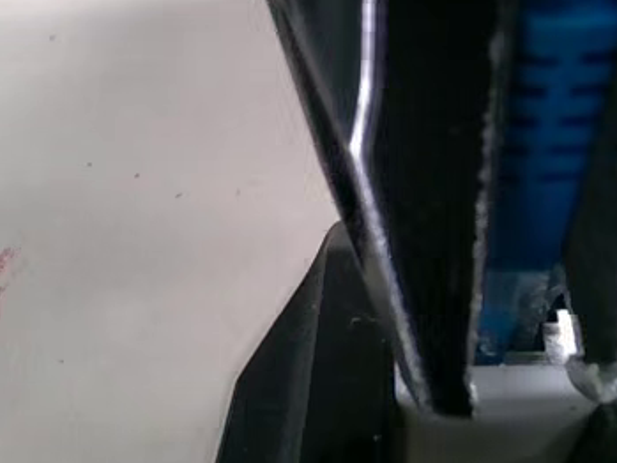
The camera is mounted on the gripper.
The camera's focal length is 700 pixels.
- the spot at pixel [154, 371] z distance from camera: 10.2 cm.
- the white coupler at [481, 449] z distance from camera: 7.0 cm.
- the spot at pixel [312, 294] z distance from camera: 7.7 cm.
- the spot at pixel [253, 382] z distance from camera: 6.8 cm.
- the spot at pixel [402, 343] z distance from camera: 5.7 cm.
